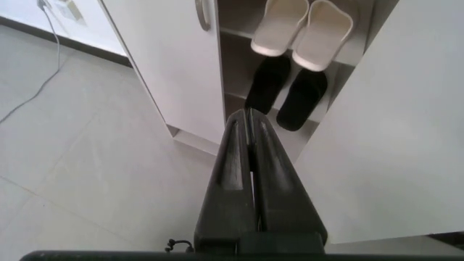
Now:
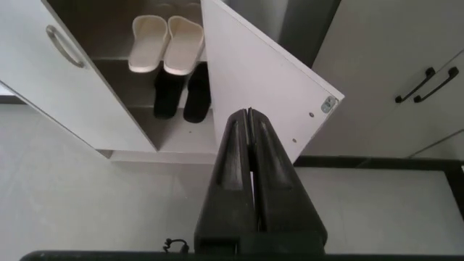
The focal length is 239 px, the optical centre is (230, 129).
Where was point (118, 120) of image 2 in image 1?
[207, 102]
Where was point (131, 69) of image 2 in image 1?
[253, 47]
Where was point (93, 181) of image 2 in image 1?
[151, 155]
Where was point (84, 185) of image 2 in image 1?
[142, 156]
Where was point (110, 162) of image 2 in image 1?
[173, 141]
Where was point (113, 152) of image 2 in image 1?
[179, 132]
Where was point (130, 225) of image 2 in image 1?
[173, 212]
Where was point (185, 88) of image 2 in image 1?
[286, 89]
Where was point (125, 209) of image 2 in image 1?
[173, 193]
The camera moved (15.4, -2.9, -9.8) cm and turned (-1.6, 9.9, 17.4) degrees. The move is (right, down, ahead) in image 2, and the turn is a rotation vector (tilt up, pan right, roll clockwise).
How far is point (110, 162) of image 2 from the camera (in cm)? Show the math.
Same point in image 1: (173, 141)
Lens distortion: small
Without the rotation = (173, 141) rotated by (1.6, -9.9, -17.4) degrees = (134, 159)
Disparity in x = 134 - 110 = 24 px
Pixels from centre = 134 - 230 = -96 px
Depth = (focal length * move right - pixels from centre * move ahead) / disparity = (239 * 15.4 - (-96) * (-9.8)) / 24 = (3680.6 - 940.8) / 24 = 2739.8 / 24 = 114.2 cm
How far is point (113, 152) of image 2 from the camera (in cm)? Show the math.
Same point in image 1: (179, 132)
Lens distortion: small
Without the rotation = (179, 132) rotated by (1.6, -9.9, -17.4) degrees = (137, 148)
Disparity in x = 137 - 113 = 24 px
Pixels from centre = 137 - 230 = -93 px
Depth = (focal length * move right - pixels from centre * move ahead) / disparity = (239 * 15.4 - (-93) * (-9.8)) / 24 = (3680.6 - 911.4) / 24 = 2769.2 / 24 = 115.4 cm
